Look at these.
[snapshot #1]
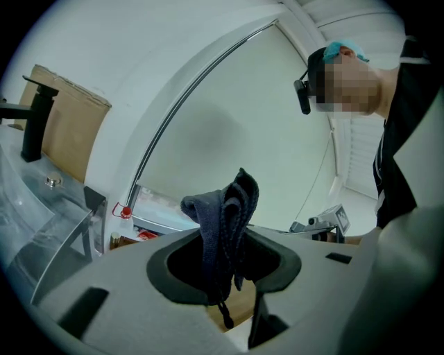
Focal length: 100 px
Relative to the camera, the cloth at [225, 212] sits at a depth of 8.9 cm.
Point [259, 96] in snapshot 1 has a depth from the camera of 55.3 cm.
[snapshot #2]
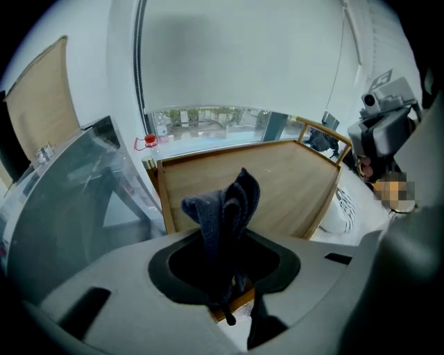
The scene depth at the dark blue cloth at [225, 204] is 8.0 cm.
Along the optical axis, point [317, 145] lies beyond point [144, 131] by 72.3 cm.
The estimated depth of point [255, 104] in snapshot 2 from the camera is 48.1 cm.
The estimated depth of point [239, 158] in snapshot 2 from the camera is 30.3 cm.
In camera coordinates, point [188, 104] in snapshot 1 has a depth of 41.6 cm.
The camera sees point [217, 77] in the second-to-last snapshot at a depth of 42.9 cm.
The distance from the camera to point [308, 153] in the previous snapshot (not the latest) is 95.2 cm.
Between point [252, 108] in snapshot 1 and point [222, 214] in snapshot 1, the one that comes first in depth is point [222, 214] in snapshot 1.
